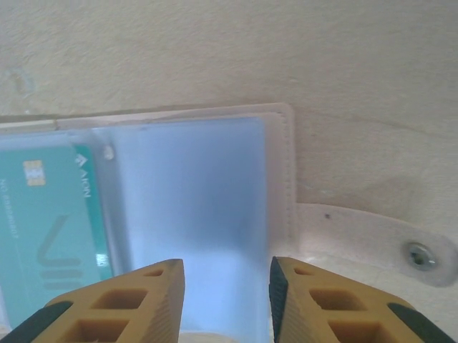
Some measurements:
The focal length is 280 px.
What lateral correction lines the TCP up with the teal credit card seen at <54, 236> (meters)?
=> Something like 0.080 meters to the left.
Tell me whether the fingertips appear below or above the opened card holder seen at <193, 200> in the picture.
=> In the picture, the fingertips are below the opened card holder seen at <193, 200>.
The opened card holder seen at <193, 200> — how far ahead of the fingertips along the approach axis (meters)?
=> Around 0.033 meters to go.
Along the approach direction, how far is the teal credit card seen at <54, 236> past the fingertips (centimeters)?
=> Around 3.1 centimeters forward.
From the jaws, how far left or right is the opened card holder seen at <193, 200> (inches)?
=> Approximately 0.6 inches to the left.
